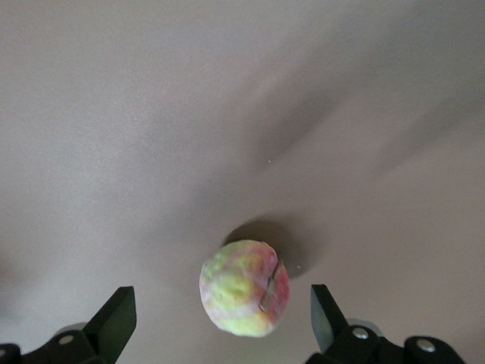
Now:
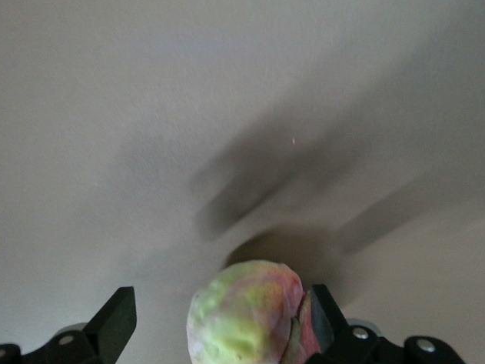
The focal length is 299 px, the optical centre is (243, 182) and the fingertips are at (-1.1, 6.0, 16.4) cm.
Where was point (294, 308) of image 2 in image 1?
[271, 270]
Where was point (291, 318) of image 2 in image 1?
[268, 277]
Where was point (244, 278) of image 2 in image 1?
[237, 251]
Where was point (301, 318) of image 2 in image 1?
[275, 277]
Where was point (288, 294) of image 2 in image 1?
[267, 261]
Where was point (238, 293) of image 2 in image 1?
[233, 260]
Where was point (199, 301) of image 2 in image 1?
[208, 267]
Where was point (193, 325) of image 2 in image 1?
[204, 282]
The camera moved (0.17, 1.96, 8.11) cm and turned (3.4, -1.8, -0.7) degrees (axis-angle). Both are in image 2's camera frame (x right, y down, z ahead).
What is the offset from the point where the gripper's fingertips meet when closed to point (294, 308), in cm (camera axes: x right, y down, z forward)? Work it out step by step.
In image 1: (271, 270)
Lens distortion: small
With the camera's turn undone = (271, 270) rotated by (-3.4, 1.8, 0.7) degrees = (280, 290)
Parallax in y = 290 - 308 = -18 px
Pixels from centre = 290 - 182 = 108 px
Depth = (focal length * move down - pixels from centre * move ahead) / parallax = (299 * 1.96 - 108 * 8.11) / (-18) = (586.04 - 875.88) / (-18) = -289.84 / (-18) = 16.1 cm
Right of the camera = (x - centre x) * depth / focal length = (294 - 243) * 16.1 / 299 = 2.7 cm
Down from the camera = (y - centre y) * depth / focal length = (308 - 182) * 16.1 / 299 = 6.8 cm
Offset = (right, down, depth) - fingertips = (2.7, 6.8, 16.1) - (-1.1, 6.0, 16.4) = (3.8, 0.8, -0.3) cm
If I closed now, would that point be between the fingertips? maybe
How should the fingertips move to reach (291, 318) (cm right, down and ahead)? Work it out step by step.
In image 1: (268, 277)
Lens distortion: small, but the shift is too small to rely on once the turn is undone
Estimated depth: about 15.1 cm
Right of the camera = (x - centre x) * depth / focal length = (291 - 243) * 15.1 / 299 = 2.4 cm
Down from the camera = (y - centre y) * depth / focal length = (318 - 182) * 15.1 / 299 = 6.9 cm
Offset = (right, down, depth) - fingertips = (2.4, 6.9, 15.1) - (-1.1, 6.0, 16.4) = (3.5, 0.9, -1.3) cm
If I closed now, would that point be between the fingertips? maybe
